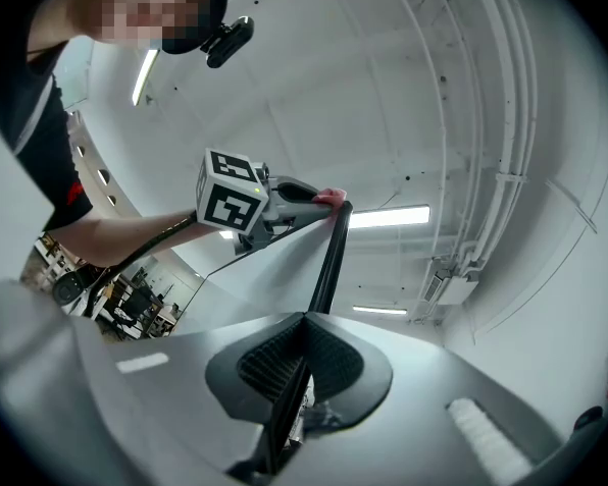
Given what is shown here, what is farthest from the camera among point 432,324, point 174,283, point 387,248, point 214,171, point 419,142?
point 174,283

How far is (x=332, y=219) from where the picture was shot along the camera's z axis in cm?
27.9

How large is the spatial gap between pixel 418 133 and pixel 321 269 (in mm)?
2343

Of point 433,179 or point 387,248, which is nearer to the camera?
point 433,179

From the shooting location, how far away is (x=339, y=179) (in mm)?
2293

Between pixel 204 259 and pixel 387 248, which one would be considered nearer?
pixel 387 248

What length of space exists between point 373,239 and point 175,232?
113.43 inches

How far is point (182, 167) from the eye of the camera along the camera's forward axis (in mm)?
2873

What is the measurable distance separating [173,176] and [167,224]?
4.37m

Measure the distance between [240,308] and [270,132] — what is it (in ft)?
8.71

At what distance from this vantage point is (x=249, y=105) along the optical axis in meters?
1.88

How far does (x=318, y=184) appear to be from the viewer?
2475 millimetres

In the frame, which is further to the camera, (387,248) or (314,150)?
(387,248)

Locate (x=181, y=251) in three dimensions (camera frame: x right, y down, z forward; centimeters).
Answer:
(-314.0, 23.4, 334.3)

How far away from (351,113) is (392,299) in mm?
4116

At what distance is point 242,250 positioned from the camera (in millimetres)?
262

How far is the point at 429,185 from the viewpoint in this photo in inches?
69.06

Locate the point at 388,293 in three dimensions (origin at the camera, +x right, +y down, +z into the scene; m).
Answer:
(2.115, 1.303, 3.517)

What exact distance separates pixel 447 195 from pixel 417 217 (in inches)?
42.35

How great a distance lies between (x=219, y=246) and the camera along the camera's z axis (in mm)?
4112

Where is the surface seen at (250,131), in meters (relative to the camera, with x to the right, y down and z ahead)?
(-0.917, -1.878, 2.180)

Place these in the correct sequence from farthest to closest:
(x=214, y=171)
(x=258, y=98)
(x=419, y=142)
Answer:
(x=258, y=98), (x=419, y=142), (x=214, y=171)

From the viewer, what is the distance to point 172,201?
3267mm
